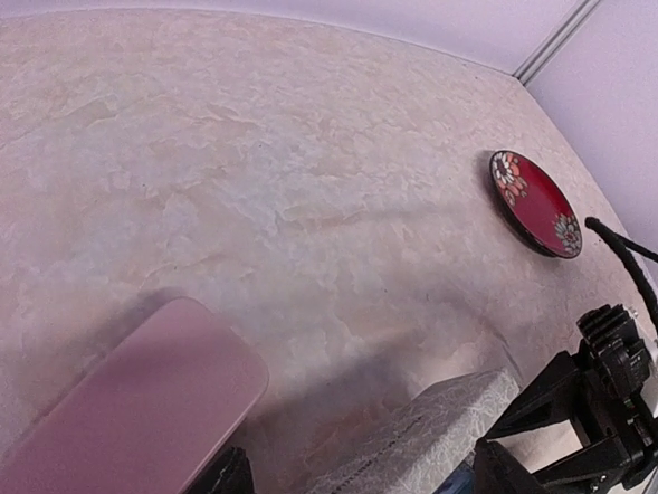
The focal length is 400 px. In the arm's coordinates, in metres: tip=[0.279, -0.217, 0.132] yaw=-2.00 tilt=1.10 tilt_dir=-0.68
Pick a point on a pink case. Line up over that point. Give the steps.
Pink case: pixel (125, 444)
Where the gripper would land: (260, 479)
Gap right in the image ≈ -0.070 m
Gap up in the image ≈ 0.006 m
Image right, in the arm's axes = (cos(yaw), sin(yaw)) = (cos(-2.00), sin(-2.00)) = (-0.416, -0.909)
Image up, in the arm's axes = (-sin(yaw), cos(yaw)) = (0.909, -0.416)
Move = gap right * image right + gap up * image up = -0.070 * (-0.416, -0.909) + 0.006 * (0.909, -0.416) = (0.035, 0.061) m
New position = tip + move = (0.279, -0.217) + (0.035, 0.061) = (0.314, -0.156) m
Length of the move = sqrt(0.035^2 + 0.061^2) = 0.070 m
Lined up to begin with (within 0.02 m)? 0.070 >= 0.02, so no
